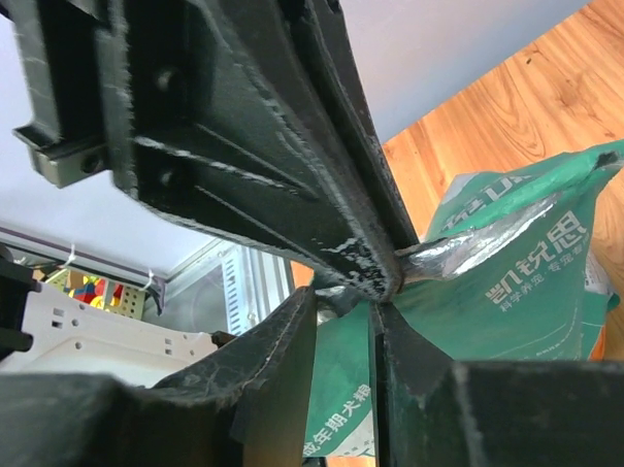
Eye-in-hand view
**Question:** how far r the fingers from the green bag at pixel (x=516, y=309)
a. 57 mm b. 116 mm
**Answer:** a. 57 mm

